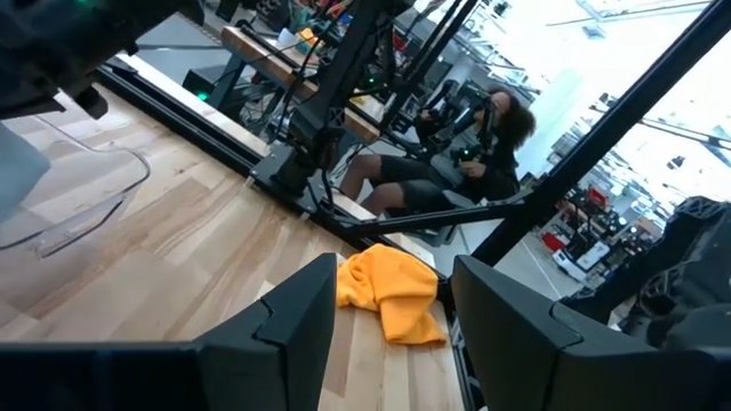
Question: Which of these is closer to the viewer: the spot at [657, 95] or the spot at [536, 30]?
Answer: the spot at [657, 95]

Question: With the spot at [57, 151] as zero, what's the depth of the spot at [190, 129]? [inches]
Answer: about 7.5 inches

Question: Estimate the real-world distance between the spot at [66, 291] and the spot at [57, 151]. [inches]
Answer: about 8.0 inches

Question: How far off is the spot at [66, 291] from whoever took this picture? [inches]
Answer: about 11.9 inches

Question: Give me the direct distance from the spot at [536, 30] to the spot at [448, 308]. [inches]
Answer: about 194.3 inches

